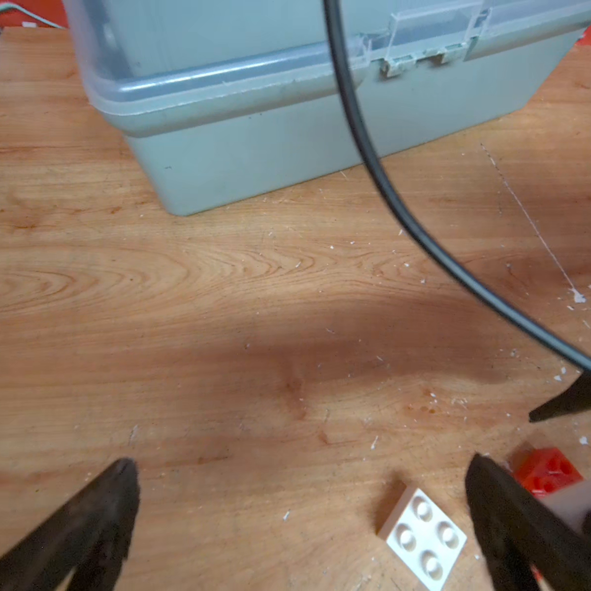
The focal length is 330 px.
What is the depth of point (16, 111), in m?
0.338
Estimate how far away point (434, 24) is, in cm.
22.0
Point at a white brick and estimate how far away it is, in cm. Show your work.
Location: (423, 537)
Opposite edges: (402, 561), (447, 516)
Size in pixels = √((447 - 402)² + (561 - 516)²) = 64 px
True size ≈ 3.3 cm
Depth = focal length × true size / size in pixels = 330 × 3.3 / 64 = 17.0 cm
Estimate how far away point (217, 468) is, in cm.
20.2
